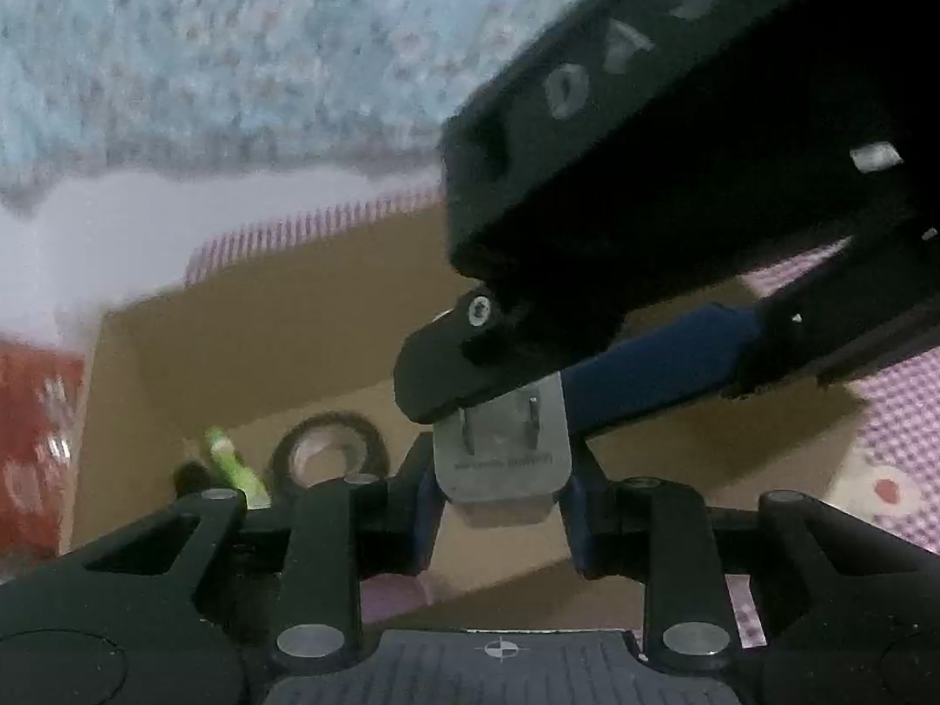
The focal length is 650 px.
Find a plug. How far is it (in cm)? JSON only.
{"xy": [503, 466], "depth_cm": 11.7}
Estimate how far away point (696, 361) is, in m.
0.12
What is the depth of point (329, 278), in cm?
34.7
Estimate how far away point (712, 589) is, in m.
0.07
